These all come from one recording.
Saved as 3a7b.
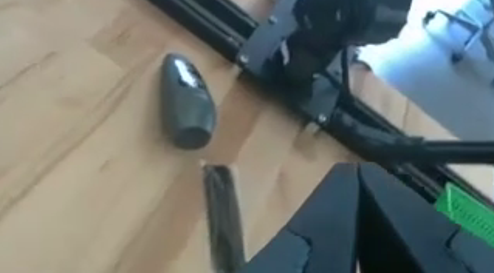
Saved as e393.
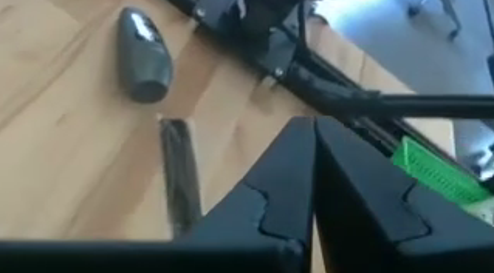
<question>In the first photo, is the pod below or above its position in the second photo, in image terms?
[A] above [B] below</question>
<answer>[B] below</answer>
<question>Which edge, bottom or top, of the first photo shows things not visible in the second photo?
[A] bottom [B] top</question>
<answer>[B] top</answer>
